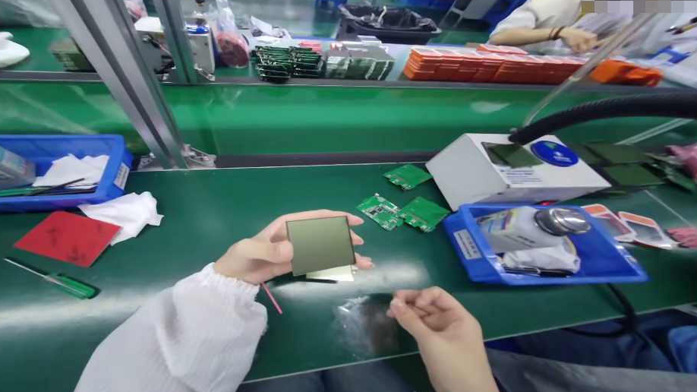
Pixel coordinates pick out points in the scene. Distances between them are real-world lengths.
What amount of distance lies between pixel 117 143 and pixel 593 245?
718 mm

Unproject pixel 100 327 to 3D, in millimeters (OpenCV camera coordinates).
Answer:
(-263, 188, 207)

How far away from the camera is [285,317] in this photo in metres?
0.279

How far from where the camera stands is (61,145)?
0.864ft

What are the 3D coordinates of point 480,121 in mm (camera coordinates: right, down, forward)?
(692, -550, 1563)

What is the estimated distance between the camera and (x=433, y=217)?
427mm

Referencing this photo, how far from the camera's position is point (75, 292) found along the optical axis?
206mm

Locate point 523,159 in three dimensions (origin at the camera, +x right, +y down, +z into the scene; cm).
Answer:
(23.7, -7.0, 41.9)

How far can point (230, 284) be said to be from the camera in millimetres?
207

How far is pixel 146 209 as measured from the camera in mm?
269

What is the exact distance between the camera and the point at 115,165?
10.11 inches

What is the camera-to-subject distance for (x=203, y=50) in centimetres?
46.6

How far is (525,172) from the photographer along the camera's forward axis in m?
0.396

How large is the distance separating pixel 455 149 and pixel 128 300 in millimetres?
524

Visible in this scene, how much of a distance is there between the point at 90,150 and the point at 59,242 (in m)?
0.193

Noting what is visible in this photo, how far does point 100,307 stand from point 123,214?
0.142 meters

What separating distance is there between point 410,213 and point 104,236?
17.45 inches
